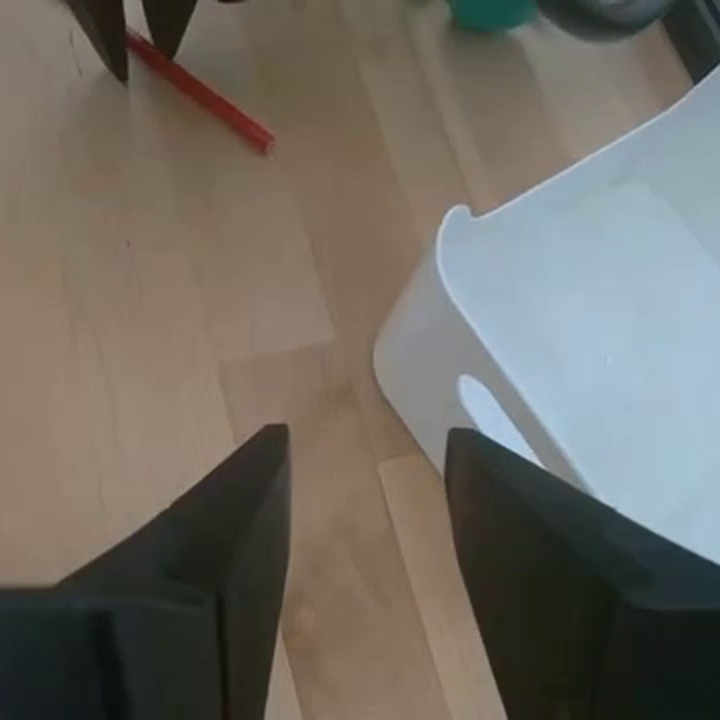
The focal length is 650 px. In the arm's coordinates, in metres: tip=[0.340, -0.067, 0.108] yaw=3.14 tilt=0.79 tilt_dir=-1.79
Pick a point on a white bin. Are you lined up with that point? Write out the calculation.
White bin: at (675, 343)
Going straight down, the gripper lands at: (268, 554)
Error right in the picture ≈ 0.177 m
Error up in the picture ≈ 0.092 m
Picture right, in the arm's axes = (cos(yaw), sin(yaw)) = (cos(3.14), sin(3.14)) = (-1.000, 0.002)
Picture up, in the arm's axes = (-sin(yaw), cos(yaw)) = (-0.002, -1.000)
Move = error right × picture right + error up × picture up = 0.177 × (-1.000, 0.002) + 0.092 × (-0.002, -1.000) = (-0.177, -0.092) m
Target = tip + move = (0.340, -0.067) + (-0.177, -0.092) = (0.163, -0.159) m
Length of the move = √((-0.177)² + (-0.092)²) = 0.199 m
Lined up (within 0.02 m)? 0.199 ≥ 0.02, so no
